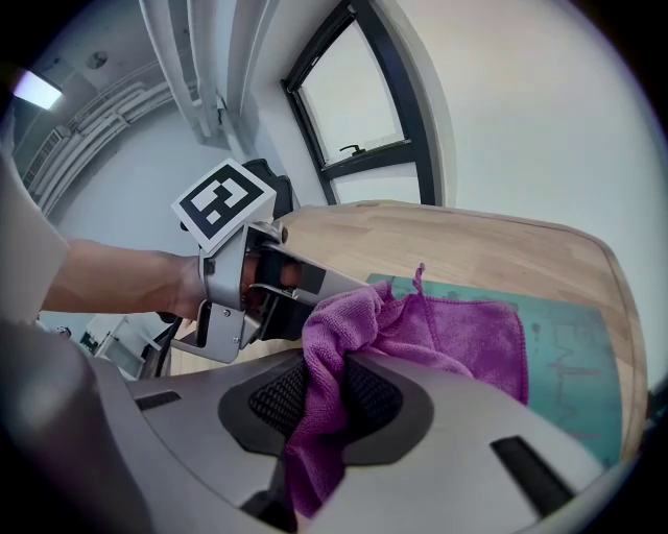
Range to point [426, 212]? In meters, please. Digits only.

0.341

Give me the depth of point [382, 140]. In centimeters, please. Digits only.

66.5

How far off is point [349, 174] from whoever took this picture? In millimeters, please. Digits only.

978

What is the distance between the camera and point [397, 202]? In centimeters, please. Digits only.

46.1

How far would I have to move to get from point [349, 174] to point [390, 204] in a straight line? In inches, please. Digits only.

27.5

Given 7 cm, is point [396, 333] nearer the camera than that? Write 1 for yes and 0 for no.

0

